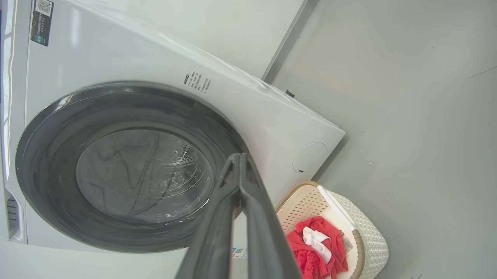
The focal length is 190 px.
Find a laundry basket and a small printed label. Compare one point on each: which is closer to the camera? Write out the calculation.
Laundry basket: pixel (309, 202), depth ≈ 52.3 cm
Small printed label: pixel (195, 80), depth ≈ 35.9 cm
Compare the depths: 35.9 < 52.3
Answer: small printed label
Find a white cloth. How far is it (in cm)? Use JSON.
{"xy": [315, 237], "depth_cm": 48.3}
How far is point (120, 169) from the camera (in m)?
0.453
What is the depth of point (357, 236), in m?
0.319
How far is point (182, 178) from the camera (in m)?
0.523
